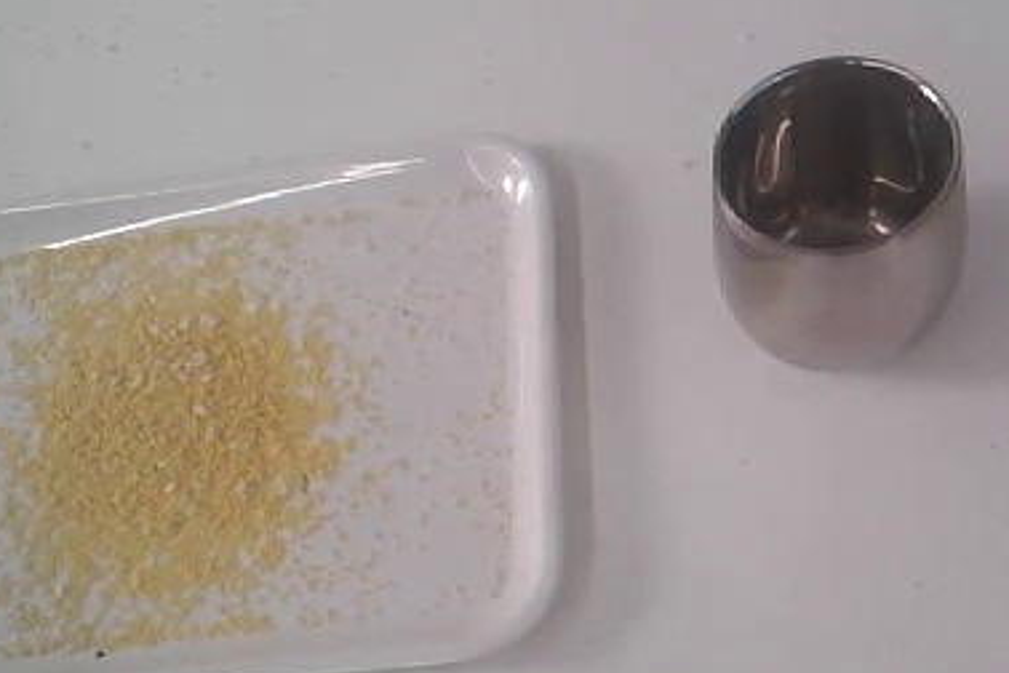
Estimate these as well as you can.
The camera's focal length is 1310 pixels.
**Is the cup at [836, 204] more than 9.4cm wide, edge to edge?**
Nope

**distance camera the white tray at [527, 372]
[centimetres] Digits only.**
45

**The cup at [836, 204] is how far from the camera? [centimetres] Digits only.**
43

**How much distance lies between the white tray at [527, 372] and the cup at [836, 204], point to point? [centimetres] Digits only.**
12

